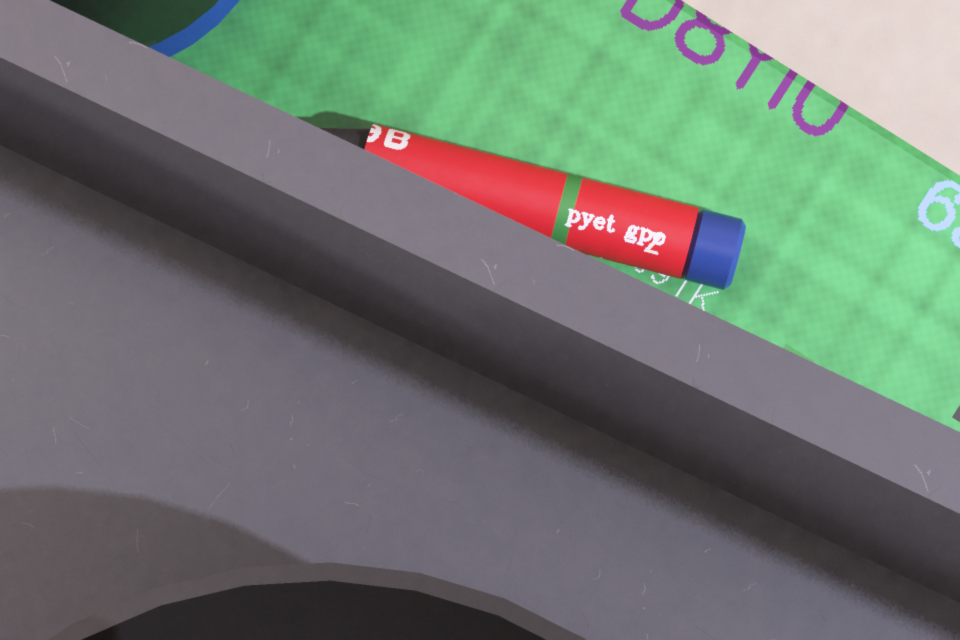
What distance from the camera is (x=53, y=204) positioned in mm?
631

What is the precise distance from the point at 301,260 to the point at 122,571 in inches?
2.93

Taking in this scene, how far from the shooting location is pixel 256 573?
57.1 centimetres

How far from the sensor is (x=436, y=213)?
513mm

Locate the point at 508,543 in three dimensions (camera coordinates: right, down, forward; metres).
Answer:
(0.005, 0.040, 0.623)

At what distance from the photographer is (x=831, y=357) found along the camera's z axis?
63.1cm

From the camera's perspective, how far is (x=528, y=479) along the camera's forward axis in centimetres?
62.5

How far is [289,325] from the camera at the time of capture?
62.8 centimetres

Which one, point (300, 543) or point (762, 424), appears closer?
point (762, 424)

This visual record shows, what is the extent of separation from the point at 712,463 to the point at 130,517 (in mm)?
108

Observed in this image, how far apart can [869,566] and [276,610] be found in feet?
0.369

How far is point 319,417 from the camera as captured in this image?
2.054 feet

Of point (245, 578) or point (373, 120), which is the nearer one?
point (245, 578)

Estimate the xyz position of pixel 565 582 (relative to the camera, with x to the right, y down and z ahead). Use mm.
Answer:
(15, 47, 622)

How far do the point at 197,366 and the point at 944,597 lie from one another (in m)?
0.141

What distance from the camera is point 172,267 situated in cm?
63.0

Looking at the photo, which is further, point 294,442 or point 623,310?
point 294,442
